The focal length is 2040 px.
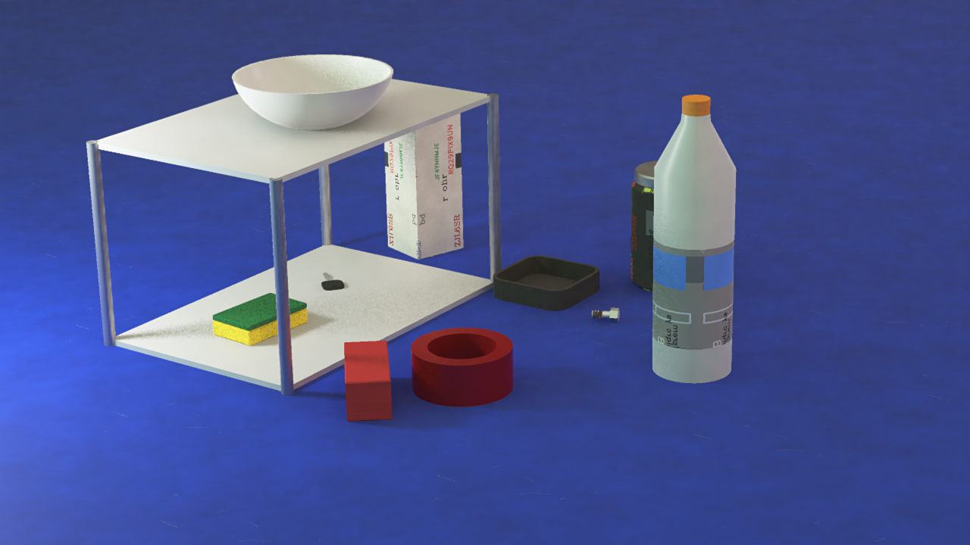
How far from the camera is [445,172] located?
103.52 inches

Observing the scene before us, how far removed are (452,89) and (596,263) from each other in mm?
306

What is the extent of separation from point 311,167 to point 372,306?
0.312 metres

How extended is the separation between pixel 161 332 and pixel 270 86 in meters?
0.317

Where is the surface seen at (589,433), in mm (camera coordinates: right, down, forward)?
(108, 167, 2119)

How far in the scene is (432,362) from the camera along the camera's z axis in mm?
2183

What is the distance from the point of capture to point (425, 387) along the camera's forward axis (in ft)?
7.218

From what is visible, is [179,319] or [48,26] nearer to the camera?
[179,319]

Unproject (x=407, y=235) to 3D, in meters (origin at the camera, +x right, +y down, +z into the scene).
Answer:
(-0.101, -0.048, 2.649)

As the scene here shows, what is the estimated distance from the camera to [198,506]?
197.4cm

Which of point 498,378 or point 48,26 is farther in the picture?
point 48,26

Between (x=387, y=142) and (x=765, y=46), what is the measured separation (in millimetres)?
1269

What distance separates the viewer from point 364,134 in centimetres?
230.8

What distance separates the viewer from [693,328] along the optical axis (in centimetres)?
221.7

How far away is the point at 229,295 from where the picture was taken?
8.232ft

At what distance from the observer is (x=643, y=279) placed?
250.8 centimetres

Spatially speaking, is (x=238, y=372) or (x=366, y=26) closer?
(x=238, y=372)
